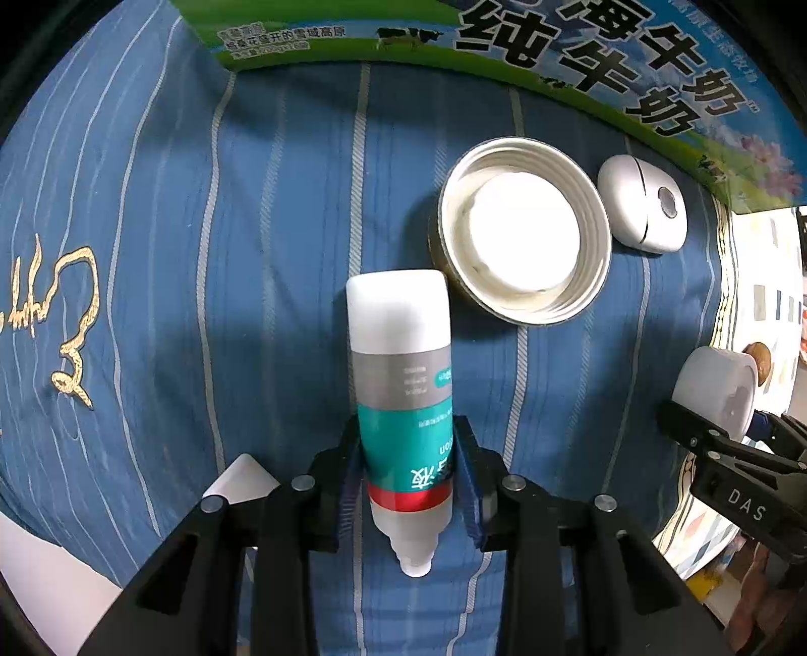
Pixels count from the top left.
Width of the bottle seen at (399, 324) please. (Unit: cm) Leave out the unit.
3.0
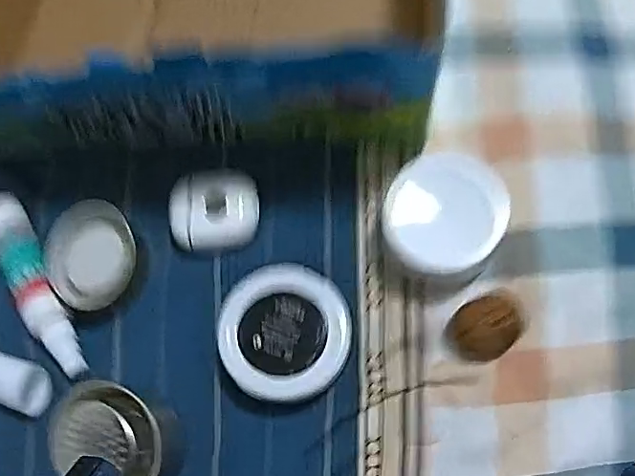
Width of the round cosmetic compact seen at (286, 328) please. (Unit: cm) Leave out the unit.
7.8
